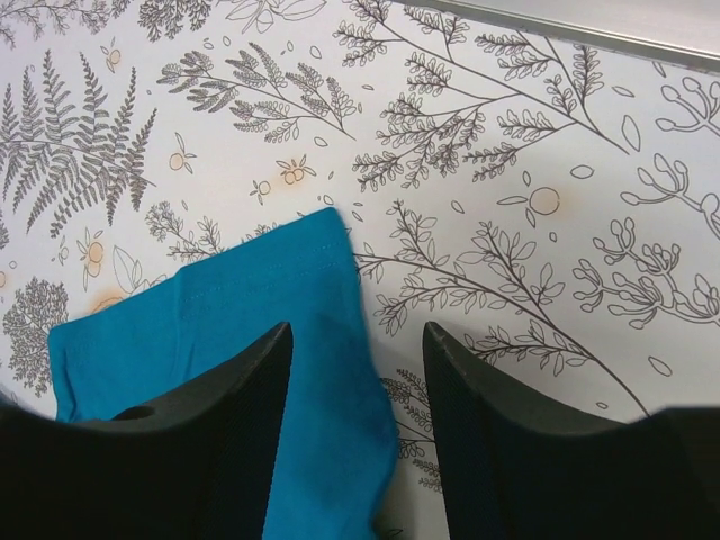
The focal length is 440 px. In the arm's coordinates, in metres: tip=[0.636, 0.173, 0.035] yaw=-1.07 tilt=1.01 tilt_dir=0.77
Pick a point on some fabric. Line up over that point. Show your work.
Fabric: pixel (163, 336)
Going straight down, the gripper lands at: (371, 330)
Error right in the image ≈ -0.100 m
Error up in the image ≈ -0.006 m
Image right, in the arm's axes = (cos(yaw), sin(yaw)) = (cos(-1.07), sin(-1.07)) = (0.480, -0.877)
Image up, in the arm's axes = (-sin(yaw), cos(yaw)) = (0.877, 0.480)
Move = error right * image right + error up * image up = -0.100 * (0.480, -0.877) + (-0.006) * (0.877, 0.480) = (-0.053, 0.085) m
Goal = tip + move = (0.636, 0.173) + (-0.053, 0.085) = (0.583, 0.258) m
Distance to move = sqrt((-0.053)^2 + 0.085^2) = 0.100 m
Already lined up (within 0.02 m)? 0.100 >= 0.02, so no
